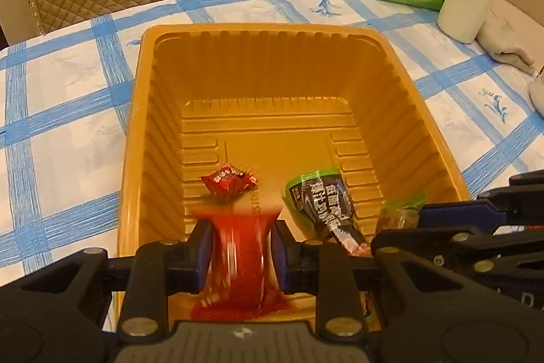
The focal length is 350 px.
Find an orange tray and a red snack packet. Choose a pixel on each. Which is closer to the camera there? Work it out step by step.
Orange tray: pixel (280, 102), depth ≈ 31.6 cm
Red snack packet: pixel (229, 180), depth ≈ 23.8 cm
Compare the depths: 23.8 < 31.6
Answer: red snack packet
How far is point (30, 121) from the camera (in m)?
0.286
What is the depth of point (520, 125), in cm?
33.2
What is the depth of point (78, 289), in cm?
7.0
